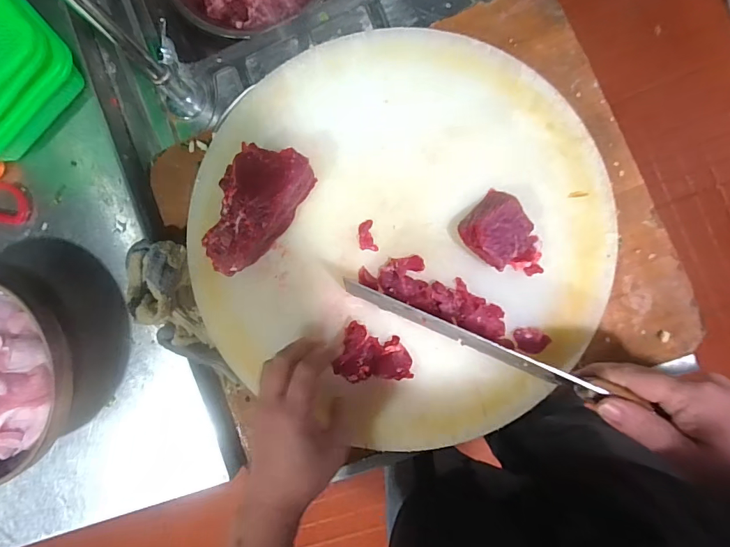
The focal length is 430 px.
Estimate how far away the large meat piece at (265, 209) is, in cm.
42.4
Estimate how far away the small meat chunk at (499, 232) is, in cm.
39.1
